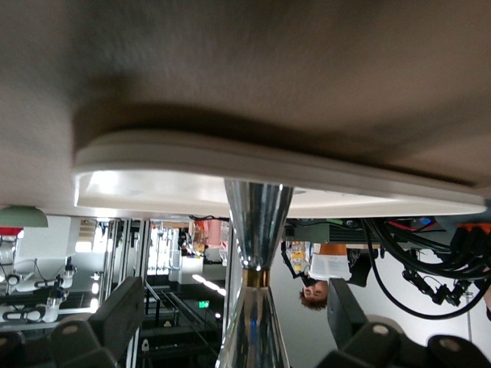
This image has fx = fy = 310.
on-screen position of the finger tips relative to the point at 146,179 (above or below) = below
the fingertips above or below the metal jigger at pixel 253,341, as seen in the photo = above
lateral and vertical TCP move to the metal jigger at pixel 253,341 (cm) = right 1.0; down 1.3
